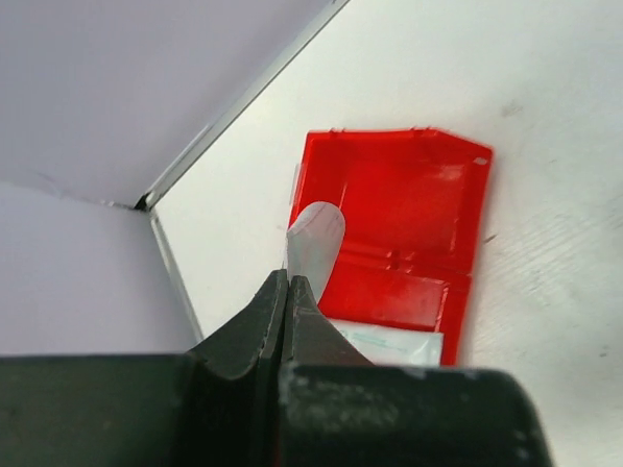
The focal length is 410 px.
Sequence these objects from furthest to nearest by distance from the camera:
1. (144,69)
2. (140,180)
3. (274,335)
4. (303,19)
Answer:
1. (140,180)
2. (303,19)
3. (144,69)
4. (274,335)

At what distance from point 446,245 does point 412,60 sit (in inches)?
8.58

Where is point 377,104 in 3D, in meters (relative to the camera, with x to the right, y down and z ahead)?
(0.078, -0.153, 0.489)

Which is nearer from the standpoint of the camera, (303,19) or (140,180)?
(303,19)

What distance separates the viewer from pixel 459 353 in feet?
1.320

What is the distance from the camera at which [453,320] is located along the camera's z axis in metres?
0.374

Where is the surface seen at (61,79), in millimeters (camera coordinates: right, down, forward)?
(-302, -185, 484)

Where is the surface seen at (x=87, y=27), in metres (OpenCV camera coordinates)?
(-0.251, -0.230, 0.450)

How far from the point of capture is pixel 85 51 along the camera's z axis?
18.52 inches

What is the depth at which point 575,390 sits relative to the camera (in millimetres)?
348

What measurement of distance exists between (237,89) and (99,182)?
0.270 m

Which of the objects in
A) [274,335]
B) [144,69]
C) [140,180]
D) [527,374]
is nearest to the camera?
[274,335]

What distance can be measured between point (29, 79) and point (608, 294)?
0.634 meters

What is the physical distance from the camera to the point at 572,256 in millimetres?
363

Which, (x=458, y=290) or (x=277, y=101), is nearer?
(x=458, y=290)

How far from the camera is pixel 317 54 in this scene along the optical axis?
21.55 inches

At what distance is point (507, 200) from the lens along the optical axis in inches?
15.64

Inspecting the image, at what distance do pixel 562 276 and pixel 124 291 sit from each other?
571 millimetres

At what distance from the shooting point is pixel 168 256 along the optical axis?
0.664m

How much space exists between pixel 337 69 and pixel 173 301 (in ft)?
1.462

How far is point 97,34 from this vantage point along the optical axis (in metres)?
0.462

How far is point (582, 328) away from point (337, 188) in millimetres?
272

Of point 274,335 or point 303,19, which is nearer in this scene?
point 274,335
